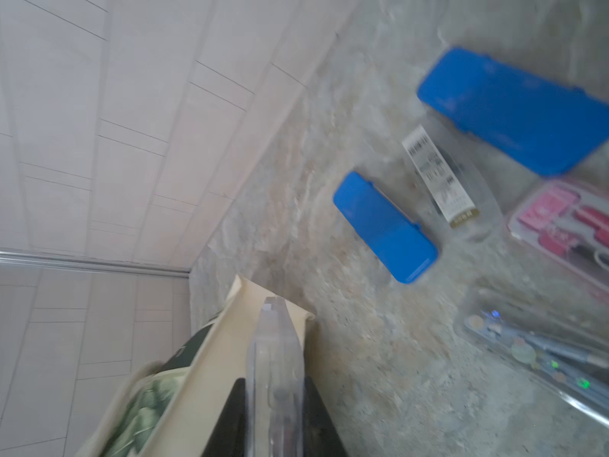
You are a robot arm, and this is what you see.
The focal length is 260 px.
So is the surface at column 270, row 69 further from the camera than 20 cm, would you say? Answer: Yes.
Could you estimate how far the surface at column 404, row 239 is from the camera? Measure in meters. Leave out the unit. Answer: 0.302
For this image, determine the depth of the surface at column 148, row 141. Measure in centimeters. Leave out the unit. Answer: 50.6
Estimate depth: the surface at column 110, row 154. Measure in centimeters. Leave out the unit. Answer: 50.6
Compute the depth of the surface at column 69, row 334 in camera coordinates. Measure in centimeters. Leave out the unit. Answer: 65.1
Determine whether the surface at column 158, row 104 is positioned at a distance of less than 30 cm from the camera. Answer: No.
